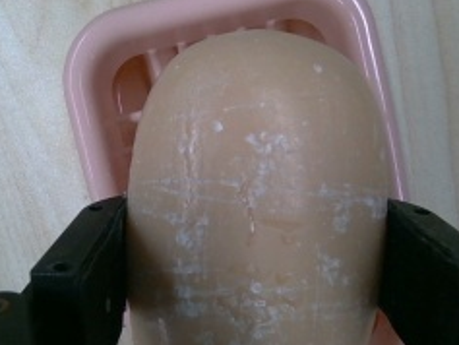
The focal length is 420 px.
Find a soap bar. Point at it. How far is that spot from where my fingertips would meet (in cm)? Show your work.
Where the fingertips would meet: pixel (243, 218), depth ≈ 11.2 cm
Soap bar: pixel (262, 223), depth ≈ 7.4 cm
Forward = object depth - fingertip depth = 7.4 - 11.2 = -3.8 cm
Right of the fingertips ≈ 0.0 cm
Down from the fingertips ≈ -0.1 cm
Distance = √(forward² + right² + down²) = √((-3.8)² + 0.0² + (-0.1)²) = 3.8 cm
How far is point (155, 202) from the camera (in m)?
0.078
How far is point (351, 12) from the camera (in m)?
0.108
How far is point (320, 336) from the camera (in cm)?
7.7
